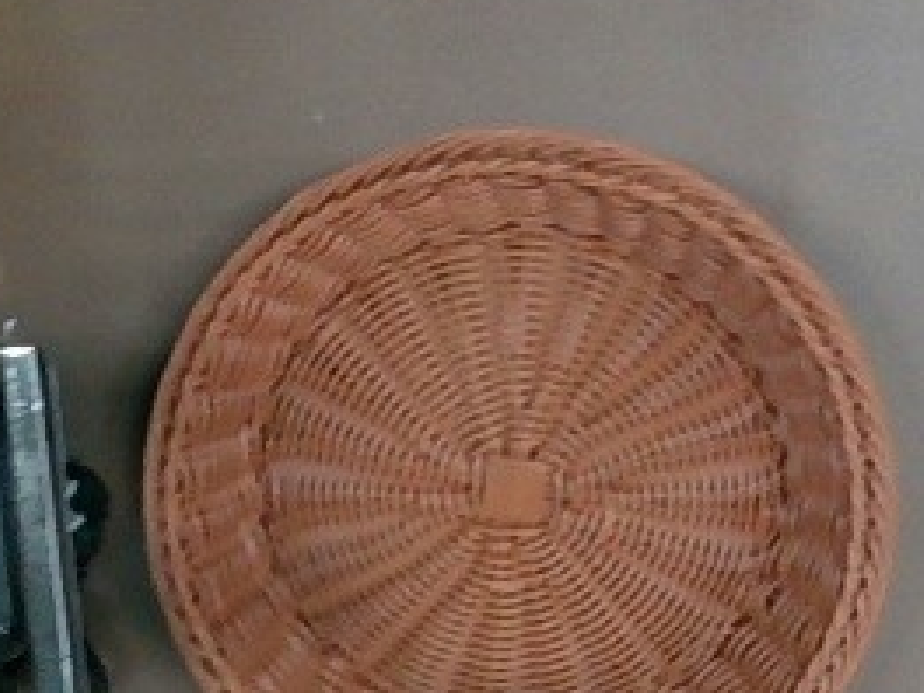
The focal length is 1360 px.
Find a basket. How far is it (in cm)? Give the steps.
Location: (526, 463)
Edges: (148, 495), (894, 495)
Size in the image = 894 - 148 = 746 px
Real size ≈ 29.0 cm
Depth = focal length · real size / size in the image = 1360 · 29.0 / 746 = 52.9 cm
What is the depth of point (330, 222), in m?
0.520
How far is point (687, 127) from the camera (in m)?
0.551
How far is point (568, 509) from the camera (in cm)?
56.6
